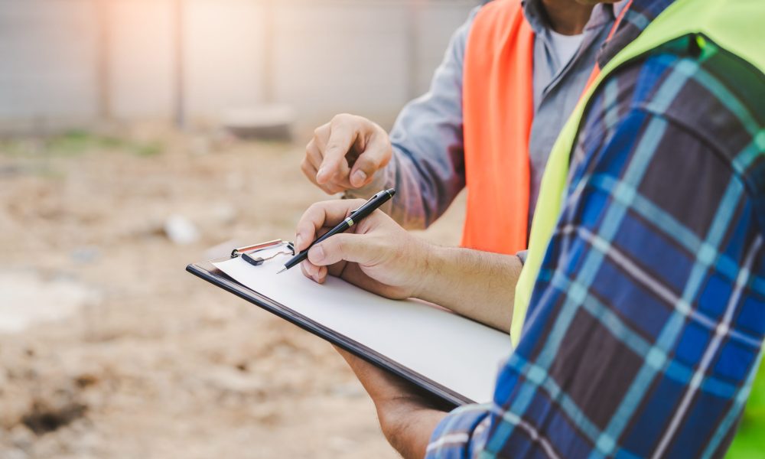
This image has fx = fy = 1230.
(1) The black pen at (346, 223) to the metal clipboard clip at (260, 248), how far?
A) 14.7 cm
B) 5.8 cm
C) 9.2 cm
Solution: C) 9.2 cm
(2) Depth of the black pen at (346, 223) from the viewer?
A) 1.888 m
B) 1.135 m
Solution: B) 1.135 m
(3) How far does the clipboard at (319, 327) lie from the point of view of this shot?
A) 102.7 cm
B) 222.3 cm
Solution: A) 102.7 cm
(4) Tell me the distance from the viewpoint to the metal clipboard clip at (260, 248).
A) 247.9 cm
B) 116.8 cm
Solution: B) 116.8 cm
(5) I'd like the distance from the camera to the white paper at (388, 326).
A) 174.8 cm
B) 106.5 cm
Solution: B) 106.5 cm
